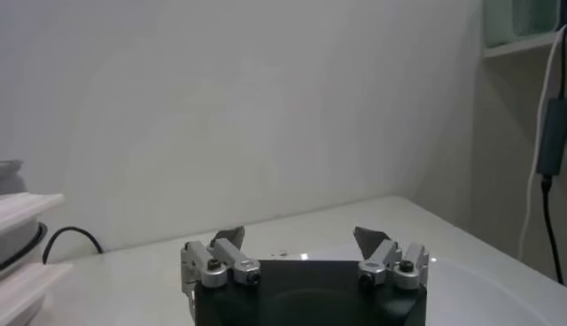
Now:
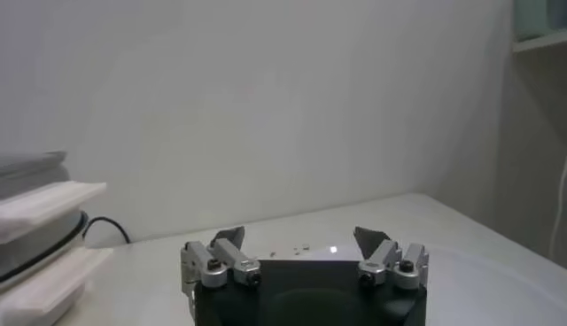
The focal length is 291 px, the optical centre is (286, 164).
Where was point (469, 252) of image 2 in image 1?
[445, 254]
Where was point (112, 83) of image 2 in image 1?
[81, 86]
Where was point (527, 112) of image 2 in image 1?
[498, 115]
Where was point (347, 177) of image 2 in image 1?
[327, 181]
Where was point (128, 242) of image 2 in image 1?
[99, 252]
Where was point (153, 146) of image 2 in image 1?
[126, 152]
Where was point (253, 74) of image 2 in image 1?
[230, 78]
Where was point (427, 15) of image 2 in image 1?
[402, 20]
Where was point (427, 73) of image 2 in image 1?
[403, 77]
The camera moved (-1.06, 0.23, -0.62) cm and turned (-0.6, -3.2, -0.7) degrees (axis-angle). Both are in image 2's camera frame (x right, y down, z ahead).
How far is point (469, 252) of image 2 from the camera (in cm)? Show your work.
In image 1: (445, 254)
Lens distortion: small
Without the rotation = (445, 254) rotated by (0.6, 3.2, 0.7) degrees = (465, 256)
Shift in x = 465 - 469 = -4 px, too small to triangulate
Depth by eye ≈ 40.0 cm
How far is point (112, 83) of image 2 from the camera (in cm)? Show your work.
In image 1: (81, 86)
Lens distortion: small
Without the rotation = (81, 86) rotated by (0.6, 3.2, 0.7) degrees = (105, 83)
Shift in x = 105 - 112 = -7 px, too small to triangulate
Depth by eye ≈ 53.3 cm
